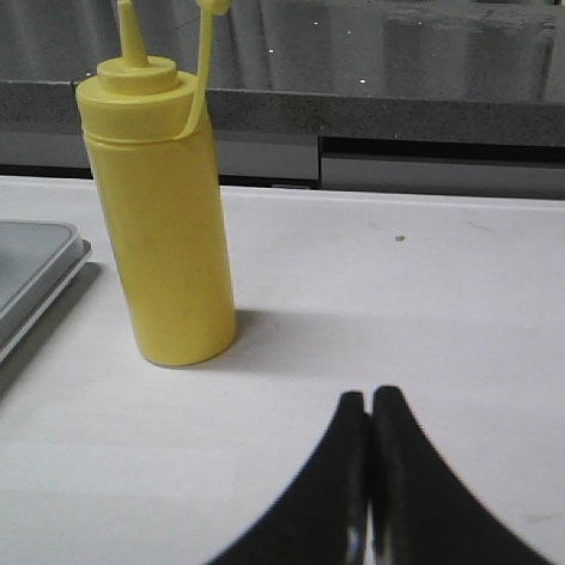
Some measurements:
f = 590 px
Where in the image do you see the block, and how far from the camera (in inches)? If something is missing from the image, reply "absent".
absent
